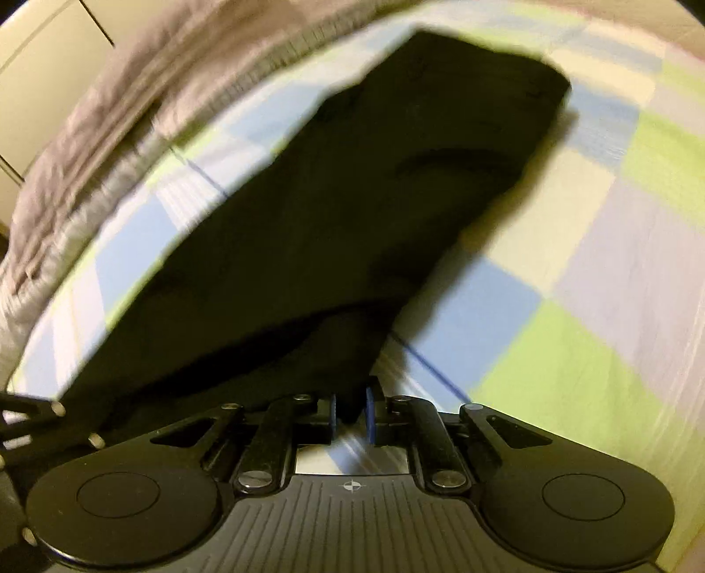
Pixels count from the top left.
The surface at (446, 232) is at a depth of 6.6 inches.
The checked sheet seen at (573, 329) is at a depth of 6.0 inches.
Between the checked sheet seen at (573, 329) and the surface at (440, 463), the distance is 5.7 inches.
